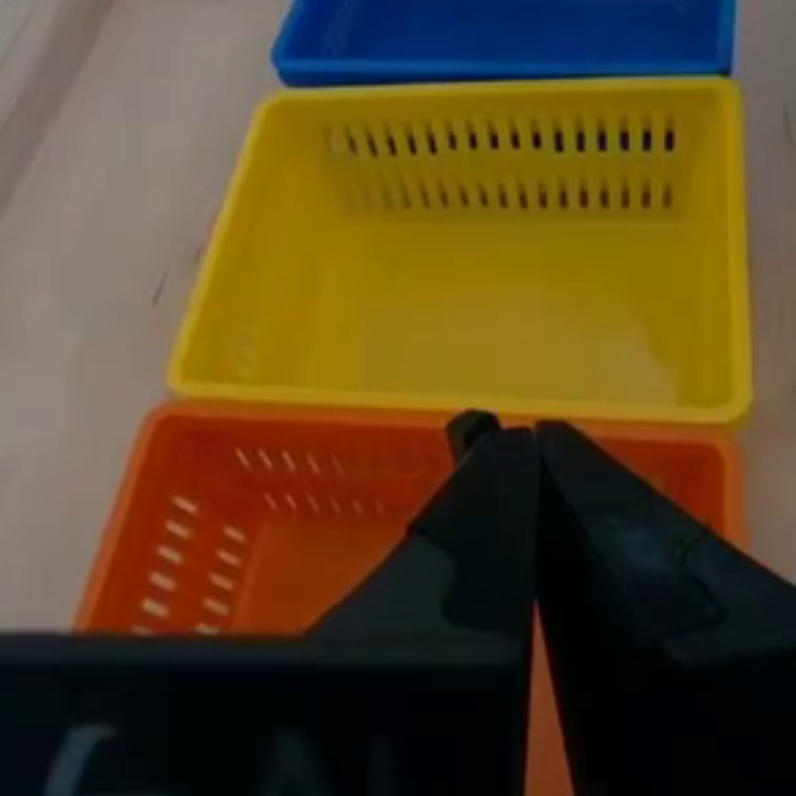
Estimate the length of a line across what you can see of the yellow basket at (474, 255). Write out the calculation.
True span ≈ 15.8 cm
Edge pixels: (209, 250), (745, 250)
Span in pixels = 745 - 209 = 536 px
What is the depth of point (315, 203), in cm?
32.3
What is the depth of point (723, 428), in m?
0.208
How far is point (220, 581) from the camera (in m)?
0.261
